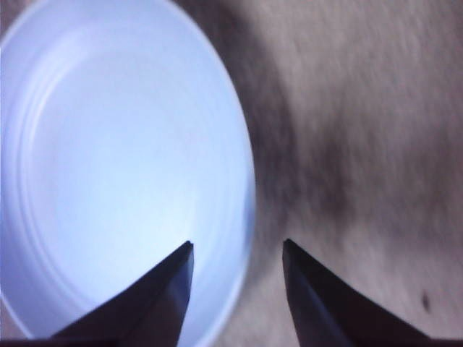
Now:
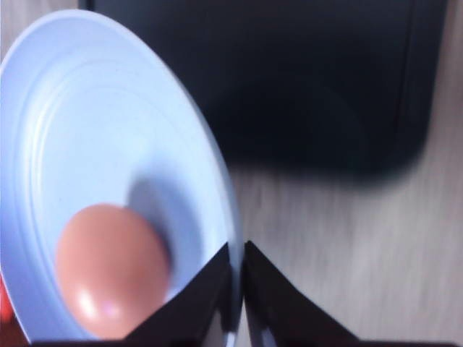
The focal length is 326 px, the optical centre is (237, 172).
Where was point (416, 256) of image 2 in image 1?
[418, 10]
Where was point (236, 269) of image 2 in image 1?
on the gripper
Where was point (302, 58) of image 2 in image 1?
out of view
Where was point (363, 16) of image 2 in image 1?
out of view
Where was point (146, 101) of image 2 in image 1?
out of view
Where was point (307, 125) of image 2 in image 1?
out of view
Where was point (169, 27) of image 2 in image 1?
out of view
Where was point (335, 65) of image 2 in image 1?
out of view
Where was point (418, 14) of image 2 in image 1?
out of view
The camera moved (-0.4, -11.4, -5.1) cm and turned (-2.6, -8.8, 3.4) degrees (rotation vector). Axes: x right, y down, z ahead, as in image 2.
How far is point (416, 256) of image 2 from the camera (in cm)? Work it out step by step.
In image 1: (418, 10)
Lens distortion: small
Without the rotation = (418, 10) rotated by (2.6, 8.8, -3.4) degrees = (484, -41)
Parallax in y = -41 - 256 = -297 px
Pixels from centre = -41 - 172 = -213 px
Depth = (focal length × move down - pixels from centre × move ahead) / parallax = (326 × (-11.4) - (-213) × (-5.1)) / (-297) = (-3716.4 - 1086.3) / (-297) = -4802.7 / (-297) = 16.2 cm
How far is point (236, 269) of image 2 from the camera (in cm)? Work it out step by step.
In image 1: it moves with the camera, so can't triangulate
Depth by eye ≈ 10.1 cm
